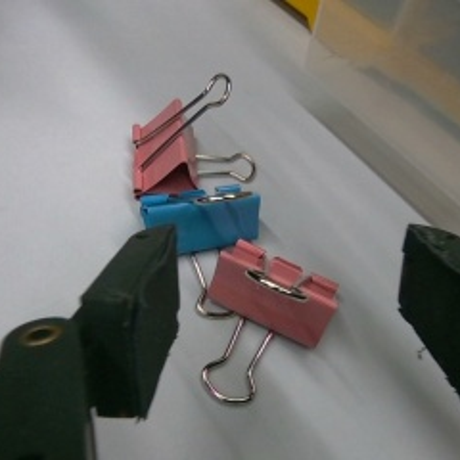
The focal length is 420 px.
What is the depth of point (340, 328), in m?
0.151
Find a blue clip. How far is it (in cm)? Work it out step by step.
Location: (200, 219)
Opposite edges: (146, 227), (258, 214)
Size in the image = sqrt((258 - 146)**2 + (227 - 214)**2) = 113 px
Actual size ~ 4.1 cm
Distance from the camera = focal length * actual size / size in the image = 420 * 4.1 / 113 = 15.2 cm
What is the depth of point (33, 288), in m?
0.141
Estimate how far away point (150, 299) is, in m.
0.074
